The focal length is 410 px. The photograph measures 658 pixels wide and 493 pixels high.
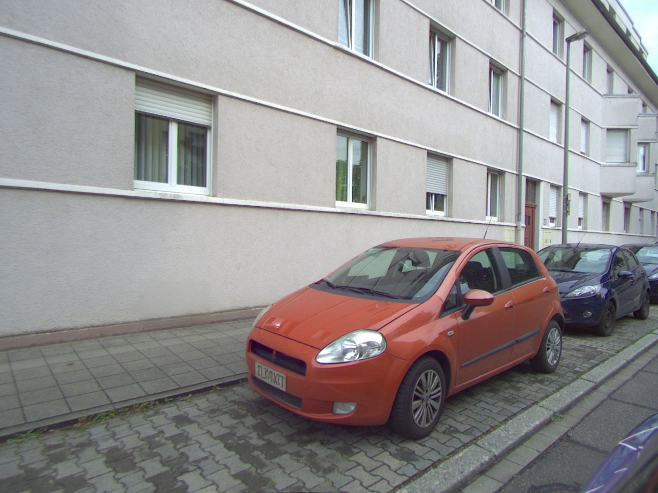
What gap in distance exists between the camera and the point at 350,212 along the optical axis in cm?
804

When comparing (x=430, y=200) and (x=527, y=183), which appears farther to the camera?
(x=527, y=183)

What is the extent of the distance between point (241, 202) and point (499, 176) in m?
9.85

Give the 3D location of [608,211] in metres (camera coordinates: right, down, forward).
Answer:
(13.28, -1.61, 20.35)

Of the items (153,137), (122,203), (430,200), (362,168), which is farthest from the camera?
(430,200)

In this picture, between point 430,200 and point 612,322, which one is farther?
point 430,200

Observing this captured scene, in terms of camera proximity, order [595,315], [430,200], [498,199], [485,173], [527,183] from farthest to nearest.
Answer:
[527,183], [498,199], [485,173], [430,200], [595,315]

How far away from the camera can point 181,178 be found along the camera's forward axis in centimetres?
629

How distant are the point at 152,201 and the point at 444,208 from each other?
763cm

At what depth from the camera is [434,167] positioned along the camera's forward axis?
406 inches

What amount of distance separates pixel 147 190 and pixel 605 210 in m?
20.7

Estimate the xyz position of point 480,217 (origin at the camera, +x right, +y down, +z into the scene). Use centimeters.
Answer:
(418, -77, 1165)

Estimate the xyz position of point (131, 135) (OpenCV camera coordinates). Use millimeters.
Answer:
(-2897, -1572, 5800)

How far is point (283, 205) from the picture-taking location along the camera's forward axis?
6890 mm

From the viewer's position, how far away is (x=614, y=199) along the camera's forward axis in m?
20.6

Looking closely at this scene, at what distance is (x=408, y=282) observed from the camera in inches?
194

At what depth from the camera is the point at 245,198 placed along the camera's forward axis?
253 inches

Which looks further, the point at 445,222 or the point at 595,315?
the point at 445,222

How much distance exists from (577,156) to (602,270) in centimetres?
1034

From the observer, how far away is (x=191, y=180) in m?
6.40

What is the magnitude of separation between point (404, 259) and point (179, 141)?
389cm

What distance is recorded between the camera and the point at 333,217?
7.76m

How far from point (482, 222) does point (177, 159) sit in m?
8.65
